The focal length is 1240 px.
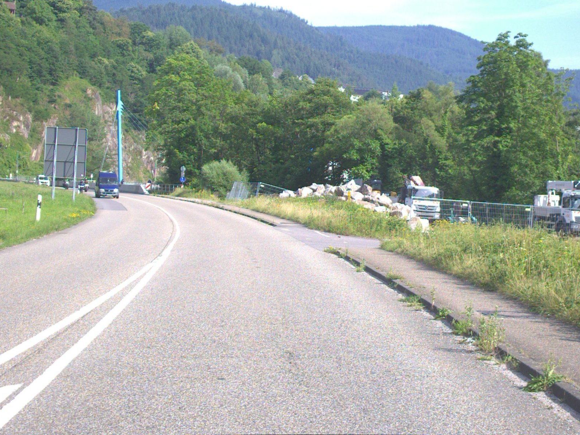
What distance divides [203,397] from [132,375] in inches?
53.2

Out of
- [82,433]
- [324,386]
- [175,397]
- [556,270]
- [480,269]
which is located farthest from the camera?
[480,269]

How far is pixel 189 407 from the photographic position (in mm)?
9123

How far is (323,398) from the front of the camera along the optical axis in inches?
378

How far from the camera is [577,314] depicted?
14.5 m

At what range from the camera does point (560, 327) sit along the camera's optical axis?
46.8ft

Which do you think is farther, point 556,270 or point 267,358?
point 556,270

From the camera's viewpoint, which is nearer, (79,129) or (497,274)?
(497,274)

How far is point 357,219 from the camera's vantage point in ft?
165

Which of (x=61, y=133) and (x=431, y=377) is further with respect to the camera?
(x=61, y=133)

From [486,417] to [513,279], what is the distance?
10.8 m

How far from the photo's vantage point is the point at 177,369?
36.3 feet

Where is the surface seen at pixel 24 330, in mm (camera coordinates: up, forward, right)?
(-1260, 14023, -2986)

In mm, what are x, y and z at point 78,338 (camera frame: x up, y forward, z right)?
(-1281, 13291, -2252)

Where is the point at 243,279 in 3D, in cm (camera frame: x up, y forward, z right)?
(-110, 2233, -85)

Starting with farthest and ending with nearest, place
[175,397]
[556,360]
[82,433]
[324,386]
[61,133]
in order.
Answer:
[61,133] → [556,360] → [324,386] → [175,397] → [82,433]

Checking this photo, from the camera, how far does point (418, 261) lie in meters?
27.1

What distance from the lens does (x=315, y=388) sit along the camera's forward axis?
1003 cm

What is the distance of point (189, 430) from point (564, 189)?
73.2m

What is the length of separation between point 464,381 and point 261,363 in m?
1.99

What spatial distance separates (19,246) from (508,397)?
24.2 metres

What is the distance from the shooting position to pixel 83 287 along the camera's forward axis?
65.3 ft

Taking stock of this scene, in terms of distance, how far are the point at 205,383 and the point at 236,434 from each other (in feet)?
7.19
